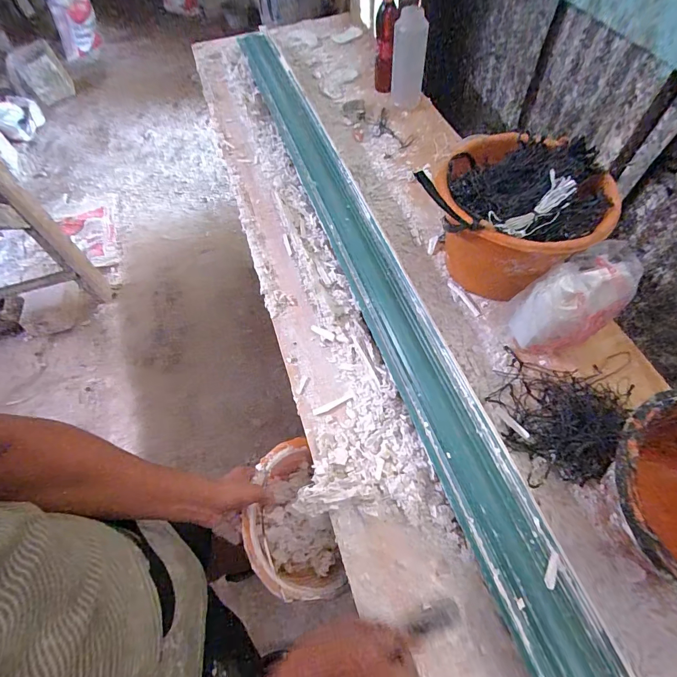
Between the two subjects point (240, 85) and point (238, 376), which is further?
point (238, 376)

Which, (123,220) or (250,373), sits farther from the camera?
(123,220)

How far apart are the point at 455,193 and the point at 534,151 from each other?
166mm

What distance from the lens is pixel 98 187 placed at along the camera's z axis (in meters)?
2.229

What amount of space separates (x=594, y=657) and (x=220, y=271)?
1.827 meters

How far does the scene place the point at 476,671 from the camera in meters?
0.478

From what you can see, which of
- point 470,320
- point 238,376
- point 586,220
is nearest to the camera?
point 586,220

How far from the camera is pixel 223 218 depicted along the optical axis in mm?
2033

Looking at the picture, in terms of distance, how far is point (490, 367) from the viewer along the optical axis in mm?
668

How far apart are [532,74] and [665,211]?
0.711 meters

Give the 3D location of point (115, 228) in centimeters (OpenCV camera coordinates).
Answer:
(-118.7, -58.5, 200.5)

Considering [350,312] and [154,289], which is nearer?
[350,312]

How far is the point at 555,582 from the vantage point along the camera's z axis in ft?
1.543

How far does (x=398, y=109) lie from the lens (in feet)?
3.494

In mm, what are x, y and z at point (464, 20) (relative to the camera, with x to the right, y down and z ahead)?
(521, -1310, 1555)

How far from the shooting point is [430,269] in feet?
2.593

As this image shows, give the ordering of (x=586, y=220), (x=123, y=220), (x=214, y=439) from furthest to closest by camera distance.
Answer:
(x=123, y=220) > (x=214, y=439) > (x=586, y=220)

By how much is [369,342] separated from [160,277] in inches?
61.01

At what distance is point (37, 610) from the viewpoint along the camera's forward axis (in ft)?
0.829

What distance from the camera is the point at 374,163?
3.161 ft

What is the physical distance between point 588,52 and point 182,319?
1.797 metres

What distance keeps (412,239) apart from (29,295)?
174.0 cm

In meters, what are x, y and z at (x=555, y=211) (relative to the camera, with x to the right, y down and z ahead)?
(0.354, -0.207, 0.617)
